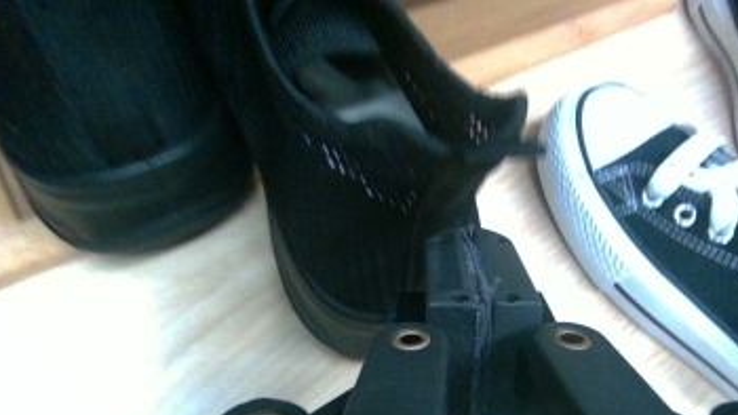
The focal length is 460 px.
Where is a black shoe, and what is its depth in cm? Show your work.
Position in the image: (100, 100)
Opposite edges: (9, 156), (200, 63)
Size in pixels = √((200 − 9)² + (156 − 63)²) = 212 px
True size ≈ 6.9 cm
Distance = focal length × true size / size in pixels = 460 × 6.9 / 212 = 15.0 cm
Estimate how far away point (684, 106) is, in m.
0.31
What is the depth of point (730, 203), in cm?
19.6
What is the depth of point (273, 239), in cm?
19.3
